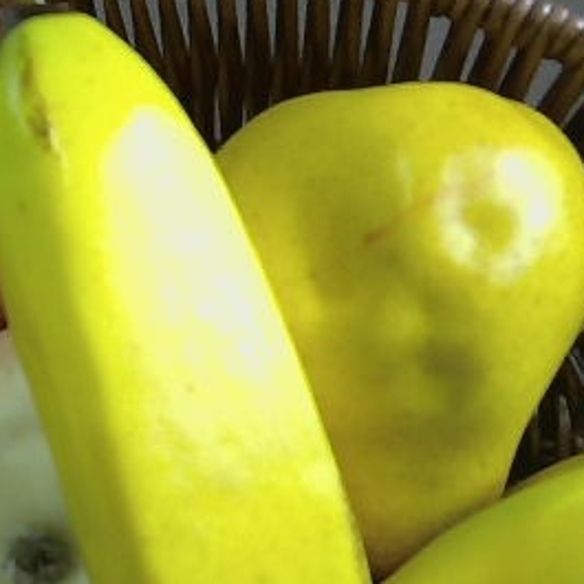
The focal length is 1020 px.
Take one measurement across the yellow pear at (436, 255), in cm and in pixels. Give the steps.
Physical span ~ 6.6 cm
Opposite edges: (373, 88), (513, 456)
Span in the image = sqrt((513 - 373)**2 + (456 - 88)**2) = 394 px
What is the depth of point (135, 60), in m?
0.148
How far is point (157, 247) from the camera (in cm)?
13.5
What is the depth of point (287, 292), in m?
0.158
